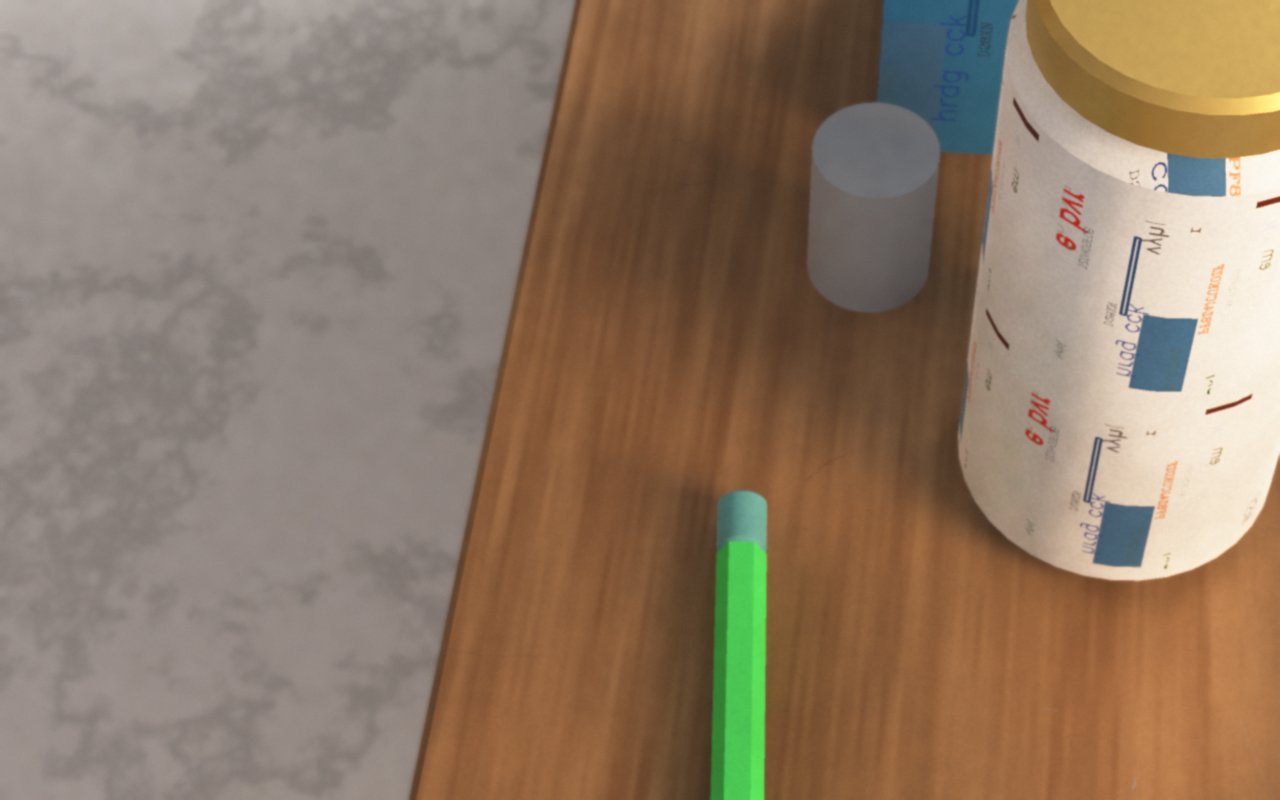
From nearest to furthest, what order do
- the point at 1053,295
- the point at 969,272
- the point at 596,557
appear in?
the point at 1053,295 < the point at 596,557 < the point at 969,272

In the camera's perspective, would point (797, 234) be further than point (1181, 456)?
Yes

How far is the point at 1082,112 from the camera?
0.476 metres

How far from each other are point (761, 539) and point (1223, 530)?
3.79 inches

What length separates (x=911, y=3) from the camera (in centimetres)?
61.4

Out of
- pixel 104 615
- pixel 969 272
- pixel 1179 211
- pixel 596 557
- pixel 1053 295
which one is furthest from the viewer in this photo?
pixel 104 615

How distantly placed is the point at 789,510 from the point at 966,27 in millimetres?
119

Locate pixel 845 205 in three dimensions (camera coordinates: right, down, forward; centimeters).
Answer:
(4.5, -4.3, 59.8)

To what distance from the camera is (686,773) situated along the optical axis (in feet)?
1.824

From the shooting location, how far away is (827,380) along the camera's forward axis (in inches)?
24.19

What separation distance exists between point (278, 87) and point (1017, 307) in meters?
1.428

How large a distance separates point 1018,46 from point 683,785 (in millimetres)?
165

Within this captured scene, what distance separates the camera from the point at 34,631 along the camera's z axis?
1642 mm

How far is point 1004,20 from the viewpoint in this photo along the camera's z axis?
0.616 meters

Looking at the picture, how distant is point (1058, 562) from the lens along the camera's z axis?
1.886 ft

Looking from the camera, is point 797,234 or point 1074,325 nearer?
point 1074,325

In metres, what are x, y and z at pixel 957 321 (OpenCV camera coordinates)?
(0.072, -0.018, 0.623)

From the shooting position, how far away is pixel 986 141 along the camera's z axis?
649 millimetres

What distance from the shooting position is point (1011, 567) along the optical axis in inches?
22.98

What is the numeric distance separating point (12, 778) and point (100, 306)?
349 millimetres

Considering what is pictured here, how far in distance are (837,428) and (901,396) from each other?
1.7 cm

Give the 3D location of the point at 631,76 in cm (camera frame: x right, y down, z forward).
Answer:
(-0.2, -7.9, 67.1)
